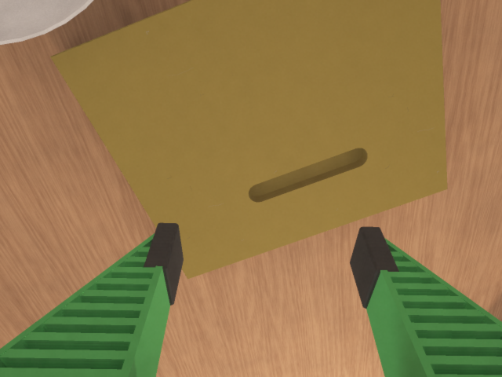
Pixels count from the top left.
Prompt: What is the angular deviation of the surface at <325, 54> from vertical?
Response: 90 degrees.

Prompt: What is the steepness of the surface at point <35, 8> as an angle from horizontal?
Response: 55 degrees.

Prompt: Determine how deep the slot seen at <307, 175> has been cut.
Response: 0.8 cm.

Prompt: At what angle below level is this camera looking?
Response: 60 degrees.

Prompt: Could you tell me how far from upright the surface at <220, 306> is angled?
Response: 90 degrees.

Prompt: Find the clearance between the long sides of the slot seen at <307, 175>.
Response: 1.5 cm.

